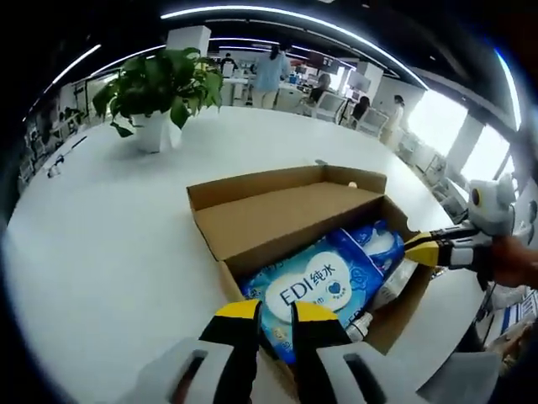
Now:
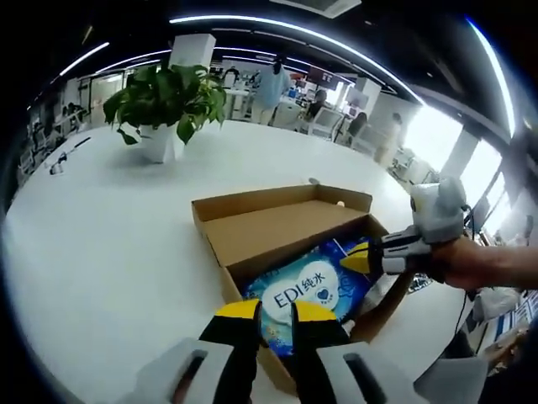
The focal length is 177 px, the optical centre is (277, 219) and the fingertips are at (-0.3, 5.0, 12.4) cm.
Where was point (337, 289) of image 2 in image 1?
[349, 281]
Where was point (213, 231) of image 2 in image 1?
[208, 220]
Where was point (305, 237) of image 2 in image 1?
[316, 222]
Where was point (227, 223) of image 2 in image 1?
[224, 211]
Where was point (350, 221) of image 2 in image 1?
[365, 204]
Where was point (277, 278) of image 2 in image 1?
[282, 271]
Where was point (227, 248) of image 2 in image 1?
[224, 240]
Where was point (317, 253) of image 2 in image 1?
[324, 243]
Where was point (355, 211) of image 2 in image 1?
[369, 193]
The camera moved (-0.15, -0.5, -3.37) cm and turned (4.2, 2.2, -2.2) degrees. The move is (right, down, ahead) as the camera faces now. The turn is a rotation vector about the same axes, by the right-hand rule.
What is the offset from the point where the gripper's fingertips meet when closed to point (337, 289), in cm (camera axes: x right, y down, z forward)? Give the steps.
Match in image 1: (349, 281)
Lens distortion: small
With the camera's turn undone = (349, 281) rotated by (-4.2, -2.2, 2.2) degrees = (340, 298)
Parallax in y = 298 - 289 = 9 px, too small to triangulate
Depth by eye ≈ 22.2 cm
Right of the camera ≈ 8.3 cm
Down from the camera ≈ 9.6 cm
Offset = (right, down, depth) - fingertips = (8.3, 9.6, 22.2) - (-0.3, 5.0, 12.4) = (8.6, 4.6, 9.8) cm
If I closed now, would that point be between the fingertips? no
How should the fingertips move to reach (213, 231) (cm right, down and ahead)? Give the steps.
Match in image 1: (208, 220)
Lens distortion: too large to triangulate
Depth by eye ≈ 25.1 cm
Right of the camera ≈ -9.4 cm
Down from the camera ≈ 1.7 cm
Offset = (right, down, depth) - fingertips = (-9.4, 1.7, 25.1) - (-0.3, 5.0, 12.4) = (-9.1, -3.3, 12.7) cm
If I closed now, would that point be between the fingertips? no
